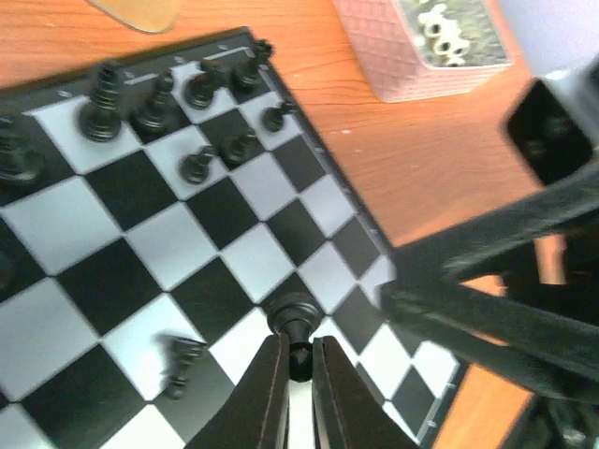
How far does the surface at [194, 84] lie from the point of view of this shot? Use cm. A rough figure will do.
Around 19 cm.
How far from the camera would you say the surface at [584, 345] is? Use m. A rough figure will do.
Approximately 0.09 m.
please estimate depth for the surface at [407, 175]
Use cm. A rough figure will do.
Maybe 31 cm.
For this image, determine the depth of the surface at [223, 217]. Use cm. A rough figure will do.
Approximately 19 cm.
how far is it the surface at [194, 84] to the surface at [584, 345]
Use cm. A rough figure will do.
The distance is about 19 cm.
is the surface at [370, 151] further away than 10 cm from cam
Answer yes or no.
Yes.
